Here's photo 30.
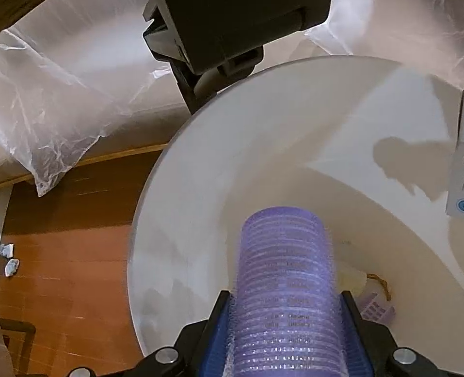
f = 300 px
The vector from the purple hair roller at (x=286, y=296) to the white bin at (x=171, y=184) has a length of 10.5 cm.
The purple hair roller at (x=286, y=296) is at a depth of 8.8 cm.
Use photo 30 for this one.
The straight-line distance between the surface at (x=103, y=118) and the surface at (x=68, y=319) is 74.7 cm.
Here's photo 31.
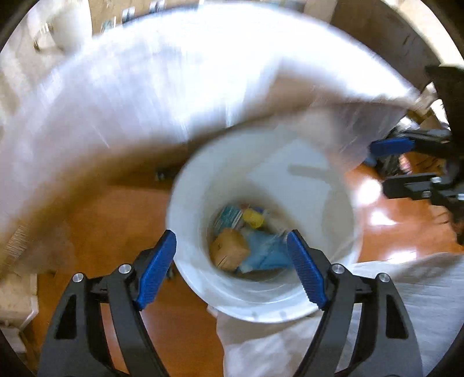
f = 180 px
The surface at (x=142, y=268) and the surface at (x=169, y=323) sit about 30.4 cm from each other.
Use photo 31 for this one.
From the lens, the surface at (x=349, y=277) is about 6.2 cm away.
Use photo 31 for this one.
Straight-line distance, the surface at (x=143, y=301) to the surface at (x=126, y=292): 0.9 cm.
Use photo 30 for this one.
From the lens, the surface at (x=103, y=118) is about 54.2 cm away.
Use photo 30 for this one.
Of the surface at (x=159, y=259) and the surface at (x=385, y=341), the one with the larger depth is the surface at (x=159, y=259).
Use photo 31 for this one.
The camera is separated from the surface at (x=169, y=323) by 26.4 cm.
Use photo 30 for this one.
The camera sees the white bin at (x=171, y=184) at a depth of 17.1 cm.
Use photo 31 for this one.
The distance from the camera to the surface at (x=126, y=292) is 5.7 cm.
